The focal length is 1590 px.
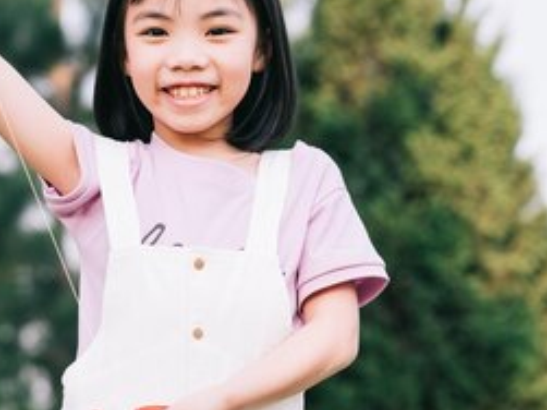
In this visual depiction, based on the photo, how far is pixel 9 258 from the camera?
301 inches

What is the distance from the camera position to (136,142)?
6.41 ft

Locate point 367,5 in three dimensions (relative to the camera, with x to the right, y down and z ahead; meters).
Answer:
(0.30, -0.64, 5.12)

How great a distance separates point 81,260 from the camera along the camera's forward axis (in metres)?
1.92

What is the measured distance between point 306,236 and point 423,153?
3.14 metres

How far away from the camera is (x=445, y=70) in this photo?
5174 mm

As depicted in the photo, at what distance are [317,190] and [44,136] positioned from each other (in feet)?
1.09

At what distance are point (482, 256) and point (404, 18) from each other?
792 mm

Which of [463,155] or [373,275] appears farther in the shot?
[463,155]

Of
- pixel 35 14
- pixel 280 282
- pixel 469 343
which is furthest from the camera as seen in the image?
pixel 35 14

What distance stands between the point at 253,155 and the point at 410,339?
3.03 meters

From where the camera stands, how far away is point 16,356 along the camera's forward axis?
25.1 ft

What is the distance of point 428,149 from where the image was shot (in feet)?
16.4

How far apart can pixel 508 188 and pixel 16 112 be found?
349cm

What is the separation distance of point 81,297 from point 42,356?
574 centimetres

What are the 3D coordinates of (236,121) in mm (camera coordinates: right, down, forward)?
(-46, -105, 1991)

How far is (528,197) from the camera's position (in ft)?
17.3

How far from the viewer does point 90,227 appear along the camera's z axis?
74.3 inches

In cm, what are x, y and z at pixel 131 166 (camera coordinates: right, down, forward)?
(-17, -5, 191)

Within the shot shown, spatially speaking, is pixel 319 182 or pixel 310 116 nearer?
pixel 319 182

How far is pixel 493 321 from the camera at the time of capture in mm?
4929

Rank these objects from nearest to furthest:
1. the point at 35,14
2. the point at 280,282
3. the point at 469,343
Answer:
the point at 280,282 < the point at 469,343 < the point at 35,14

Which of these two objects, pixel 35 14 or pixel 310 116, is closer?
pixel 310 116
